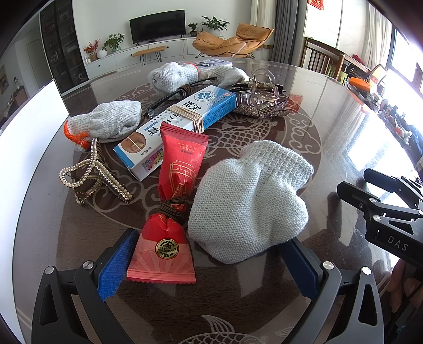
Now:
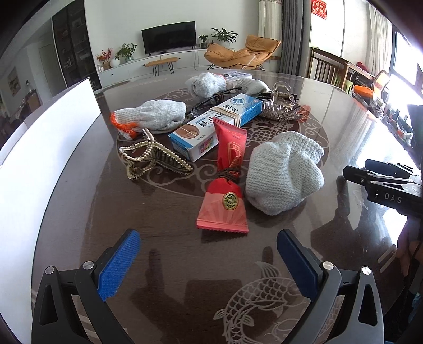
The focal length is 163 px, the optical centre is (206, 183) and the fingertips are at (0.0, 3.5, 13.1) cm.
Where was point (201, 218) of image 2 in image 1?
[132, 268]
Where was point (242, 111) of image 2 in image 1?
[207, 109]
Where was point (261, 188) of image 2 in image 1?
[207, 236]
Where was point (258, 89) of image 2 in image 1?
[234, 78]
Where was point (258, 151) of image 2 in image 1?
[210, 177]
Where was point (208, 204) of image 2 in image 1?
[139, 253]
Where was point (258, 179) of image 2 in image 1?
[203, 223]
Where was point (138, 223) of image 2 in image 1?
[83, 257]
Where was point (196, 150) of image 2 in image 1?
[141, 168]
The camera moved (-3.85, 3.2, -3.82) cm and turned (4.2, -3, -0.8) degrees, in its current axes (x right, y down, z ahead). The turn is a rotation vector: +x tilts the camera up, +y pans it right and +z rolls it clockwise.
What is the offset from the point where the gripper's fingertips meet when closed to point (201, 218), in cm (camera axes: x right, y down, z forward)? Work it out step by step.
In image 1: (132, 268)
Lens distortion: too large to triangulate
Depth by eye ≈ 12.0 cm
Right of the camera = (x - centre x) × depth / focal length = (201 - 206) × 12.0 / 163 = -0.4 cm
Down from the camera = (y - centre y) × depth / focal length = (218 - 183) × 12.0 / 163 = 2.6 cm
From the fingertips = (right, down, depth) - fingertips = (-0.4, 2.6, 12.0) - (0.0, 3.5, 13.1) = (-0.4, -0.9, -1.1) cm
Between the fingers? maybe
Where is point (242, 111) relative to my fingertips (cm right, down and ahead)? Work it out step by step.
In image 1: (207, 109)
Lens distortion: too large to triangulate
Depth by eye ≈ 19.8 cm
Right of the camera ≈ 4.8 cm
Down from the camera ≈ -9.7 cm
From the fingertips = (right, down, depth) - fingertips = (4.8, -9.7, 19.8) - (0.0, 3.5, 13.1) = (4.8, -13.2, 6.7) cm
Between the fingers? no
